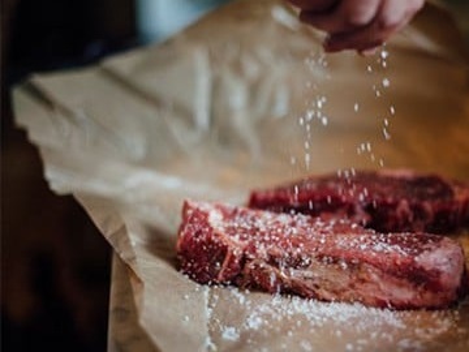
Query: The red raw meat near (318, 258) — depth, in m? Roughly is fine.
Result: about 0.99 m
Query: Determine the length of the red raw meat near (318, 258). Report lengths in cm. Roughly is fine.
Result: about 20 cm
